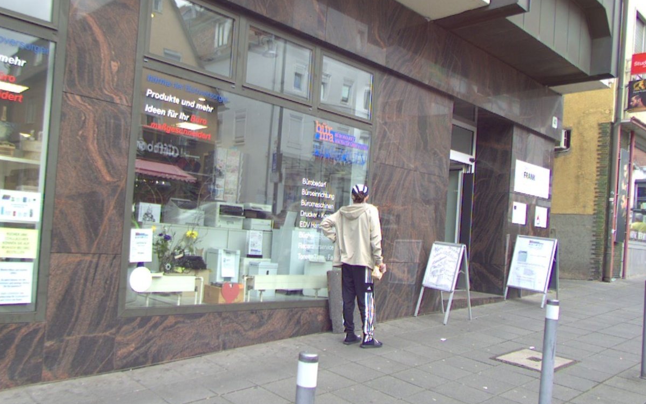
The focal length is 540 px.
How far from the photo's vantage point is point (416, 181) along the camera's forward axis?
7.47 meters

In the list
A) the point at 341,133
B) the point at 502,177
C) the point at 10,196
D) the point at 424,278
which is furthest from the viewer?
the point at 502,177

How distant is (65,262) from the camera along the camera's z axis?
3934 millimetres

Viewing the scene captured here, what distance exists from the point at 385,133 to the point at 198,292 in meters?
3.24

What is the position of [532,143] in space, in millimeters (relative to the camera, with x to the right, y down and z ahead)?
(3635, -987, 10121)

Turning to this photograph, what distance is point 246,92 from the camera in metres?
5.29

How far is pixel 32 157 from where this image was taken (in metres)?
4.21

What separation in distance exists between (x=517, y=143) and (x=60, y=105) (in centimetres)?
792

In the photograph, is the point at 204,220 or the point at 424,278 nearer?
the point at 204,220

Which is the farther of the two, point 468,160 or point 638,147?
point 638,147

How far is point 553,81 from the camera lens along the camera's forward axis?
34.0ft

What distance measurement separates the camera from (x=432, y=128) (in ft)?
25.5

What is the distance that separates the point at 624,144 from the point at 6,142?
538 inches

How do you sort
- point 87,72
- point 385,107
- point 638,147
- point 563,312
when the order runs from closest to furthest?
point 87,72 < point 385,107 < point 563,312 < point 638,147

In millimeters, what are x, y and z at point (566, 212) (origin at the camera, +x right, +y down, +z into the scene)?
(5738, 253, 13746)

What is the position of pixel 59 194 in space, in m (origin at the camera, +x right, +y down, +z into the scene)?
(-2.02, -0.06, 3.89)

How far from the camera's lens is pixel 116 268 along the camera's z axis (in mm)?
4259

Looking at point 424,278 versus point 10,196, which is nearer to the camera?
point 10,196

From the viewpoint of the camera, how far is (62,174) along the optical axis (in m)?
3.91

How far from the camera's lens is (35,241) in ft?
12.6

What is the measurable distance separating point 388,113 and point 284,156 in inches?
134

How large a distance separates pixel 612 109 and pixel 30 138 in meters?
13.0

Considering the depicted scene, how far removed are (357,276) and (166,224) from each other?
7.16 feet
